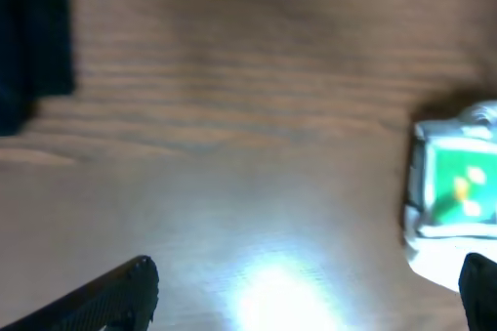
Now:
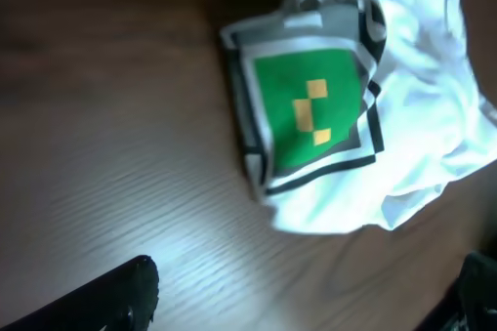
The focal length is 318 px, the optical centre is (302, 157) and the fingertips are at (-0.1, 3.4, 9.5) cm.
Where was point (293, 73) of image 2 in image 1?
[461, 163]
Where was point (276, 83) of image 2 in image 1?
[447, 166]
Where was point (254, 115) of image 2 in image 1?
[423, 183]
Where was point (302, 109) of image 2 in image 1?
[461, 187]
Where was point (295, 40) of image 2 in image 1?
[467, 142]
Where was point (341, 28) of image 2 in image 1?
out of view
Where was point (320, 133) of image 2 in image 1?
[471, 206]
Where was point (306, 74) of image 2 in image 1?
[470, 165]
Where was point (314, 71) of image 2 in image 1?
[477, 165]
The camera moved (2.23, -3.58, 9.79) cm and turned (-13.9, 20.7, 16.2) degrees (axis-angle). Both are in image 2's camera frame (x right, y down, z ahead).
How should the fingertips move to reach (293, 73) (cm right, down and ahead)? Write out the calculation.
In image 1: (461, 163)
Lens distortion: small
With the camera's turn undone = (461, 163) rotated by (13.9, -20.7, -16.2) degrees = (324, 62)
Parallax in x = 324 - 293 = 31 px
Pixels from centre = 324 - 302 = 22 px
Depth = (focal length * move right - pixels from centre * move ahead) / parallax = (318 * 2.23 - 22 * 9.79) / 31 = (709.14 - 215.38) / 31 = 493.76 / 31 = 15.9 cm
Right of the camera = (x - centre x) * depth / focal length = (293 - 302) * 15.9 / 318 = -0.4 cm
Down from the camera = (y - centre y) * depth / focal length = (73 - 157) * 15.9 / 318 = -4.2 cm
Offset = (right, down, depth) - fingertips = (-0.4, -4.2, 15.9) - (-0.1, 3.4, 9.5) = (-0.3, -7.6, 6.4) cm
Between the fingers? no
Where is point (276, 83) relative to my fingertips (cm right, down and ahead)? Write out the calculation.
In image 1: (447, 166)
Lens distortion: small
With the camera's turn undone = (447, 166) rotated by (13.9, -20.7, -16.2) degrees = (313, 67)
Parallax in x = 313 - 276 = 37 px
Pixels from centre = 313 - 302 = 11 px
Depth = (focal length * move right - pixels from centre * move ahead) / parallax = (318 * 2.23 - 11 * 9.79) / 37 = (709.14 - 107.69) / 37 = 601.45 / 37 = 16.3 cm
Right of the camera = (x - centre x) * depth / focal length = (276 - 302) * 16.3 / 318 = -1.3 cm
Down from the camera = (y - centre y) * depth / focal length = (83 - 157) * 16.3 / 318 = -3.8 cm
Offset = (right, down, depth) - fingertips = (-1.3, -3.8, 16.3) - (-0.1, 3.4, 9.5) = (-1.2, -7.2, 6.8) cm
Between the fingers? no
